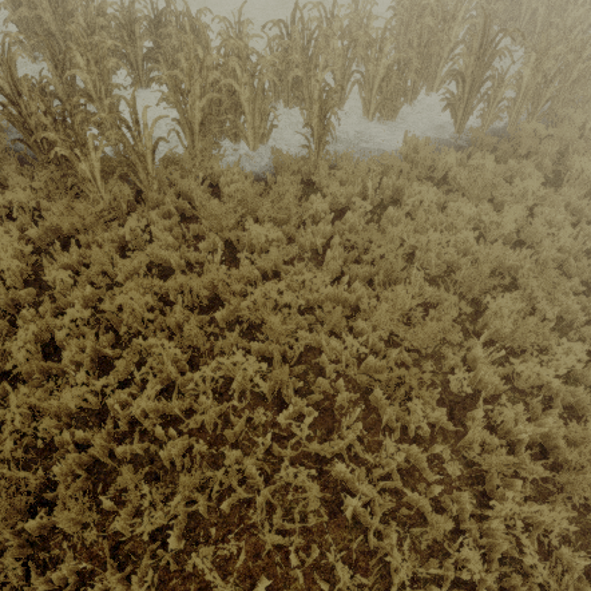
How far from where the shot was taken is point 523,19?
10.5 m

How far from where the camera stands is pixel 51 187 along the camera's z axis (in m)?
6.65

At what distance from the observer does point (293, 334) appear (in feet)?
17.5

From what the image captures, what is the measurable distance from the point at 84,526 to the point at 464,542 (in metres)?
3.93

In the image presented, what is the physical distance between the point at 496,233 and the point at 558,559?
4.43 metres

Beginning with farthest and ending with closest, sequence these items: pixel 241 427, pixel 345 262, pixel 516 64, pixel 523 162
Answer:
pixel 516 64, pixel 523 162, pixel 345 262, pixel 241 427

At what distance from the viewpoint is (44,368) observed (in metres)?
5.12

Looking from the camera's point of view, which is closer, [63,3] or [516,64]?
[63,3]

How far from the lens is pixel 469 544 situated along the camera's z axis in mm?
4155

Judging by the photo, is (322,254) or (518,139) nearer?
(322,254)

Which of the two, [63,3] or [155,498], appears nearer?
[155,498]

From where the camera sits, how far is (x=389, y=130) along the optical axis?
881cm

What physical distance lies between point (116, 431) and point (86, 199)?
367 centimetres

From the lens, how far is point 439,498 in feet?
15.2

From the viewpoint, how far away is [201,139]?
24.3 ft

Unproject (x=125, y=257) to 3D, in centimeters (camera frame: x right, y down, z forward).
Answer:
(-256, -55, 640)

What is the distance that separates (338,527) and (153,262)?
4376 mm

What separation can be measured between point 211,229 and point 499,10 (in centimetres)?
861

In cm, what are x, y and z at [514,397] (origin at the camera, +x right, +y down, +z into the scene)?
(275, 131, 540)

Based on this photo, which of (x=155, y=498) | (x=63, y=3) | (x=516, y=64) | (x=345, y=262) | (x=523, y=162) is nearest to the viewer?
(x=155, y=498)

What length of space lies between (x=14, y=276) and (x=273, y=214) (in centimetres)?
370

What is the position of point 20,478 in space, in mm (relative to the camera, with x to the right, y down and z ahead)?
(-2836, 1889, 4241)

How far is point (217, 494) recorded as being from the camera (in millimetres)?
4316
